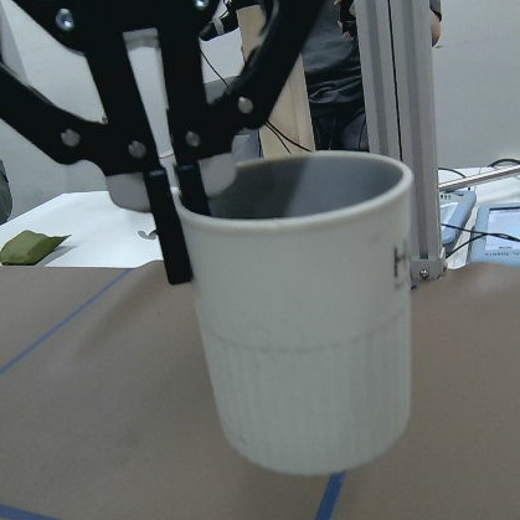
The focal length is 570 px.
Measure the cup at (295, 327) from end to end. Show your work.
True size ~ 14.1 cm
Edge pixels: (295, 156), (295, 473)
Size in pixels = 473 - 156 = 317 px
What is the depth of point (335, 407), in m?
0.223
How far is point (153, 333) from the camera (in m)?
0.631
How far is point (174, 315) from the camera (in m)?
0.657
